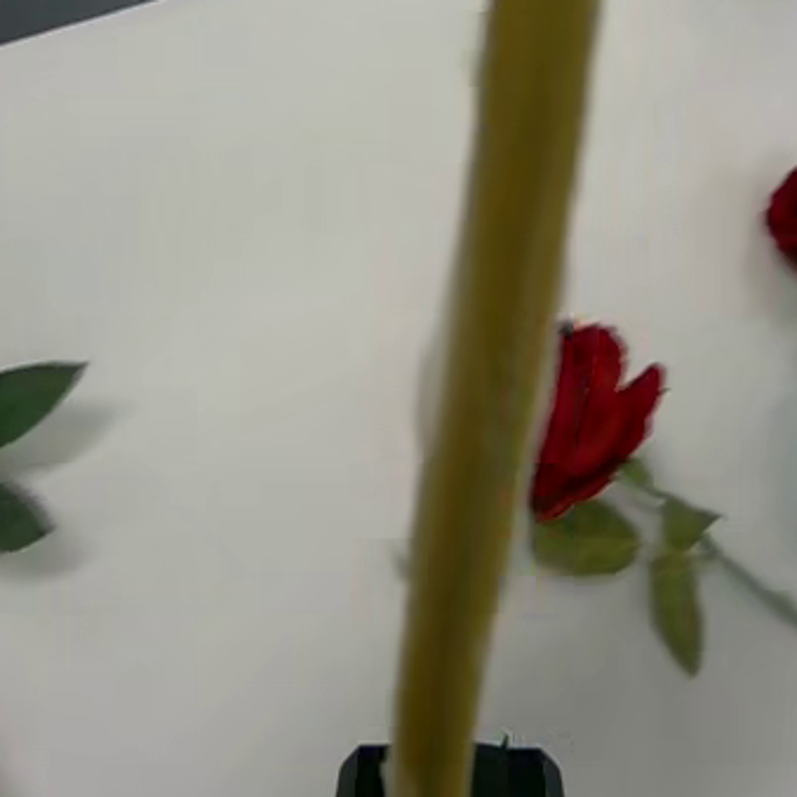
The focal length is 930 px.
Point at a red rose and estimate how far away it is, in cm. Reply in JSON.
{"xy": [591, 424], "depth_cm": 41.5}
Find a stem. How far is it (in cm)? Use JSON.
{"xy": [777, 603], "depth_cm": 48.6}
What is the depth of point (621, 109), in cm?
60.0
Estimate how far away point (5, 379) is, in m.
0.368
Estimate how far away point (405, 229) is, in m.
0.500
